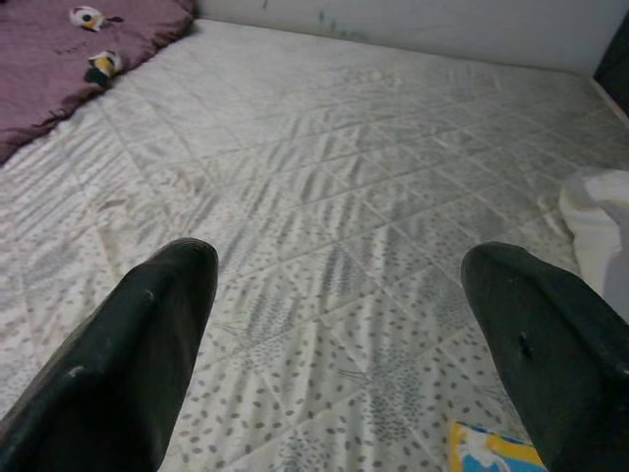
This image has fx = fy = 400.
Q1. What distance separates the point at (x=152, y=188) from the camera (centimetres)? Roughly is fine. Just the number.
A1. 65

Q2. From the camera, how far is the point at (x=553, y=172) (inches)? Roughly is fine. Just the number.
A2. 31

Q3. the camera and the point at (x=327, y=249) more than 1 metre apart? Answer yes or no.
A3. No

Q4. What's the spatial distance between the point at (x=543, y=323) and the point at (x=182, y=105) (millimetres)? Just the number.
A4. 917

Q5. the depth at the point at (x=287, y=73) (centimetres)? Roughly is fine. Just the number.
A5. 104

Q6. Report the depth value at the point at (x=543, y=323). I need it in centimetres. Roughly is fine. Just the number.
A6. 7

